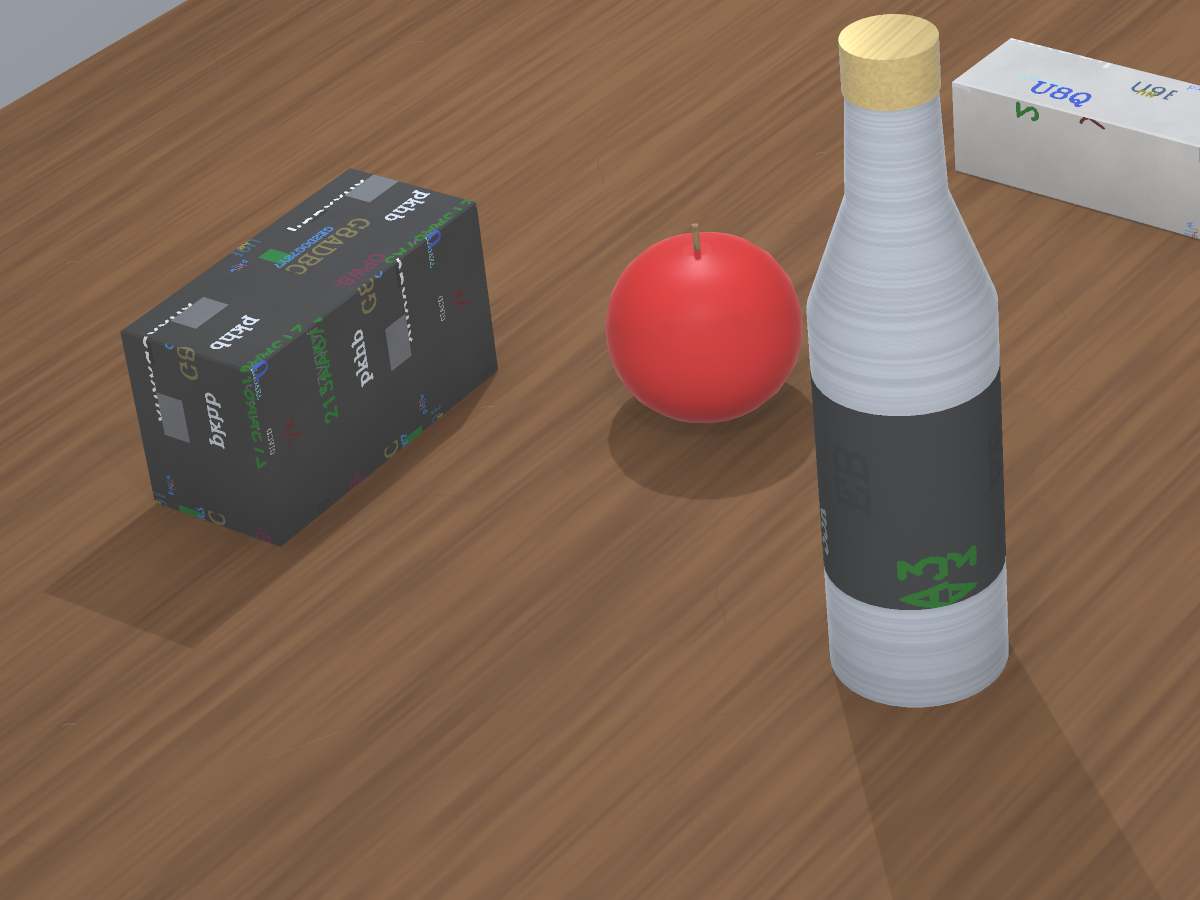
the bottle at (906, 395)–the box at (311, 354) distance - 0.258 m
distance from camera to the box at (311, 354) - 1.191 m
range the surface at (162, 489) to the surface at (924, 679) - 0.310 m
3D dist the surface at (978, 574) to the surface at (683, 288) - 0.192 m
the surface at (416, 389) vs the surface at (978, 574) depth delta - 0.177 m
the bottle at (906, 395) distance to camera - 1.027 m
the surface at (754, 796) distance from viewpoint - 1.065 m
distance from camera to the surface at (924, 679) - 1.089 m
